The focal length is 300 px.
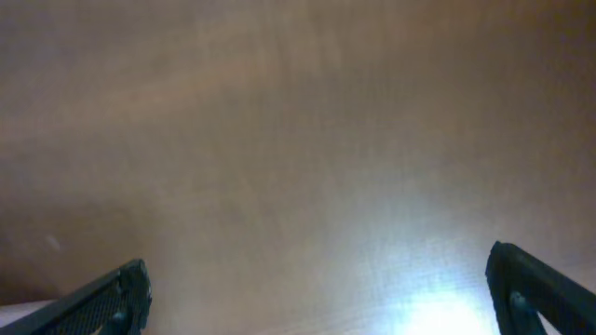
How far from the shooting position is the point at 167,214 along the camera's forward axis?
291mm

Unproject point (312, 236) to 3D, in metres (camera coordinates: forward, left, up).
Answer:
(0.300, -0.017, -0.070)

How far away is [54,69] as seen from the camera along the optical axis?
278 millimetres

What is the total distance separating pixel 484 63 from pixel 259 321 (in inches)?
13.55

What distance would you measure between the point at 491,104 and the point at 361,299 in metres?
0.24

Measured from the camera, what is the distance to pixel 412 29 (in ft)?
0.97

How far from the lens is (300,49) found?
0.951 feet

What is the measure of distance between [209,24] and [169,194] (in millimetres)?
166

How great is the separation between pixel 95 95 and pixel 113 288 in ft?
0.88

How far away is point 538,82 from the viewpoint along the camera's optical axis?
30.6 centimetres

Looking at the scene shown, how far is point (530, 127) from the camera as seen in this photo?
1.009 feet

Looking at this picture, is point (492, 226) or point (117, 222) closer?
point (117, 222)

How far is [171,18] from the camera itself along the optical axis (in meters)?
0.28

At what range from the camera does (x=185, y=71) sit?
28.5 centimetres

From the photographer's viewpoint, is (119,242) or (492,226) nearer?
(119,242)

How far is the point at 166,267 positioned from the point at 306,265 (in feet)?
0.45

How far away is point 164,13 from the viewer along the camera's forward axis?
0.921 ft

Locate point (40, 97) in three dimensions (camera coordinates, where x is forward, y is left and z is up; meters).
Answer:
(0.278, 0.237, 0.064)

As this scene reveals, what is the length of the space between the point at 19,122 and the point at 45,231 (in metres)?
0.10

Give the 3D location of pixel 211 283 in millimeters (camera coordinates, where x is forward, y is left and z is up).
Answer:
(297, 82, -115)
